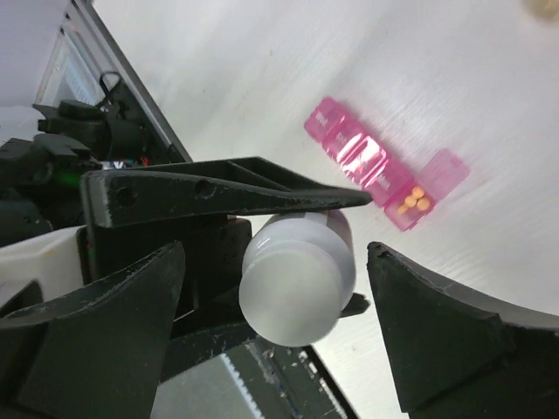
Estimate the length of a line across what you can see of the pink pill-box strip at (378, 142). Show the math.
Real span ≈ 12.3 cm
Endpoints: (339, 103), (437, 201)
Apparent span = √((437 − 339)² + (201 − 103)²) = 139 px
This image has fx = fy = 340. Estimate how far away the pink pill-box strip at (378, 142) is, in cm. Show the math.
Depth = focal length × real span / apparent span = 340 × 12.3 / 139 = 30.1 cm
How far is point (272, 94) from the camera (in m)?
0.38
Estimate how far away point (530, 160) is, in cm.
25.7
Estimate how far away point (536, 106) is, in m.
0.25
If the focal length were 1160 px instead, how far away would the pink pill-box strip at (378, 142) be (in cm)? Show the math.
Depth = focal length × real span / apparent span = 1160 × 12.3 / 139 = 102.6 cm
